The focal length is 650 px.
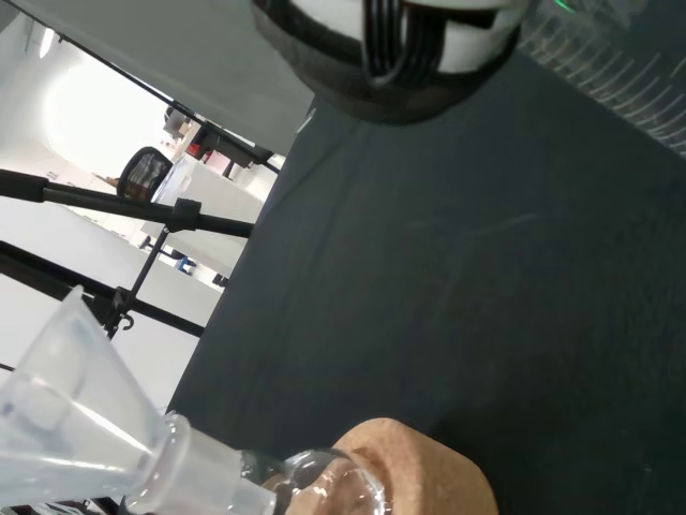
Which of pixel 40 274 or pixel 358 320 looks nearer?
pixel 358 320

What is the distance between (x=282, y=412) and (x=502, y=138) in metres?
0.194

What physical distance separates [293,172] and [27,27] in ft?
17.934

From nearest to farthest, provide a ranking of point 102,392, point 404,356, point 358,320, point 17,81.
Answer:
point 102,392 < point 404,356 < point 358,320 < point 17,81

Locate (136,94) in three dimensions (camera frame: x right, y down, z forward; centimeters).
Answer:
(-179.4, -140.4, 565.6)

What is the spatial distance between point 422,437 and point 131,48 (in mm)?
1529

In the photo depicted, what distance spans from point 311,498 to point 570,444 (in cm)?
7.4

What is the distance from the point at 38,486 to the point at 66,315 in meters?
0.040

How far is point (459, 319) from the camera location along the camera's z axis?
265 millimetres

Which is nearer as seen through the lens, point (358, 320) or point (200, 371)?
point (358, 320)

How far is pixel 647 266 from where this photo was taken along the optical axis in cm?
19.2

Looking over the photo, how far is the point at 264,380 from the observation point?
17.24 inches

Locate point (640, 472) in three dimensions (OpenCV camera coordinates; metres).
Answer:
(0.070, 0.051, 0.158)

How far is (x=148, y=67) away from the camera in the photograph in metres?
1.559

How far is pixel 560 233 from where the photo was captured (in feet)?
0.777

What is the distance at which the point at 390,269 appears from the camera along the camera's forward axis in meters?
0.352

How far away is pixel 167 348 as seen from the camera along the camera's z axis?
258.7 centimetres

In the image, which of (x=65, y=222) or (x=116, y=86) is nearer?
(x=65, y=222)

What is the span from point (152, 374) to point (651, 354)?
2586 mm

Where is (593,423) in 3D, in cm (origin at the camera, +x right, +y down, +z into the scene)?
(6.7, 4.4, 17.8)

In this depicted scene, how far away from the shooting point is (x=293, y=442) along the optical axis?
0.343m

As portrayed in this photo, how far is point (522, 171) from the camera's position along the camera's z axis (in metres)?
0.285

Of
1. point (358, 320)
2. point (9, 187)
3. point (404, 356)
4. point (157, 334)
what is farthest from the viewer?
point (157, 334)
